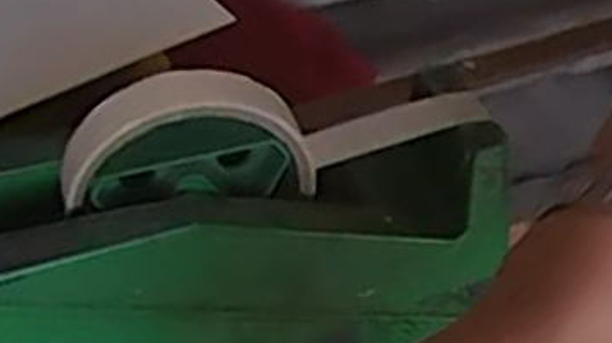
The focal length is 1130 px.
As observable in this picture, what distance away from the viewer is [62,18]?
3.069 feet

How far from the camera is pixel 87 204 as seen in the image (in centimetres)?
36.6

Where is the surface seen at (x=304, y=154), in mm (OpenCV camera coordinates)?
(-1, -6, 384)

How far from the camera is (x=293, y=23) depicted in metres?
0.72

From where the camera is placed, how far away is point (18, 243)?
353 mm

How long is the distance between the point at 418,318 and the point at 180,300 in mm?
91

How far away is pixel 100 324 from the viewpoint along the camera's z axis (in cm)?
36.5

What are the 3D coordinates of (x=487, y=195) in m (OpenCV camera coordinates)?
(0.063, 0.008, 0.395)

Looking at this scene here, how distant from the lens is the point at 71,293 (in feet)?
1.16

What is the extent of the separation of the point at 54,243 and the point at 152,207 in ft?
0.11

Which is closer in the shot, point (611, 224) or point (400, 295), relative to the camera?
point (611, 224)

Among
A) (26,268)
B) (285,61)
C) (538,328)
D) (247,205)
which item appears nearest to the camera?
(538,328)

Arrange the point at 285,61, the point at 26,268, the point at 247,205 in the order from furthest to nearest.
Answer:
the point at 285,61
the point at 247,205
the point at 26,268

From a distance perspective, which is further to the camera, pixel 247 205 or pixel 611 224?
pixel 247 205

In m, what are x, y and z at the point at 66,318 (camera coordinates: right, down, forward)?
(-0.077, 0.047, 0.358)

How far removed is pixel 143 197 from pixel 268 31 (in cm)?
35.4

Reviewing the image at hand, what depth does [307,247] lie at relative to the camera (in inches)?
14.72

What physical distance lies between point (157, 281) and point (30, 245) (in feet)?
0.14

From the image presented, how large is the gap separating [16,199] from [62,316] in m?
0.05

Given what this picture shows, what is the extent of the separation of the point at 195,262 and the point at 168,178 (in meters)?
0.03

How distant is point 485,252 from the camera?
1.328 ft

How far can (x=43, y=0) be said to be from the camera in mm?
907

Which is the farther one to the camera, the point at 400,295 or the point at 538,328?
the point at 400,295
